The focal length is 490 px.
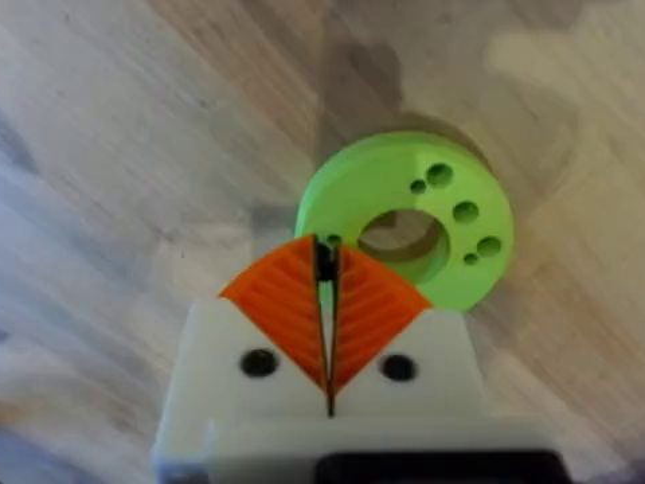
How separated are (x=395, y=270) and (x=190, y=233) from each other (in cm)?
9.2

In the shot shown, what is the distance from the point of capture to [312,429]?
10.8cm

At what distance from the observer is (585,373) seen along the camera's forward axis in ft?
0.849

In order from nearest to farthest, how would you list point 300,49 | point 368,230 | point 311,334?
point 311,334 → point 300,49 → point 368,230

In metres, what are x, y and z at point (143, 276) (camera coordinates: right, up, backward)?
(-0.085, -0.016, -0.233)

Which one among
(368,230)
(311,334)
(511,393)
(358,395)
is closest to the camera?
(358,395)

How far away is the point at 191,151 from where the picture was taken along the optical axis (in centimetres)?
20.0

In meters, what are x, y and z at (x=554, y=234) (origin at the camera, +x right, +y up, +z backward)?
(0.102, 0.003, -0.216)

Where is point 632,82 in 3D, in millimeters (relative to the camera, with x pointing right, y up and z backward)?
(116, 60, -182)

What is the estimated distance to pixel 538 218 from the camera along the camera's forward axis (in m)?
0.212

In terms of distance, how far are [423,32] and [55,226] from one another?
176mm

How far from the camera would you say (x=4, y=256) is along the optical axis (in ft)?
0.753

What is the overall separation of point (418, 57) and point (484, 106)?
33 mm

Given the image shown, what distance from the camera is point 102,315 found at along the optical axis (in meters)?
0.247

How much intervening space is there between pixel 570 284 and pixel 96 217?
21.8 centimetres

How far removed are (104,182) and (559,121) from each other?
0.187 m

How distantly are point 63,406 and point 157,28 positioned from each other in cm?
22.1

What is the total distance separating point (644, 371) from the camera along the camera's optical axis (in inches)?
10.12

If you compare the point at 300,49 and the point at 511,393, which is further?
the point at 511,393

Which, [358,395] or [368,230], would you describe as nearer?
[358,395]

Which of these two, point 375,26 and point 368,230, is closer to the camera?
point 375,26

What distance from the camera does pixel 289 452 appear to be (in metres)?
0.102

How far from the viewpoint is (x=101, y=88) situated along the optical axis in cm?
18.8
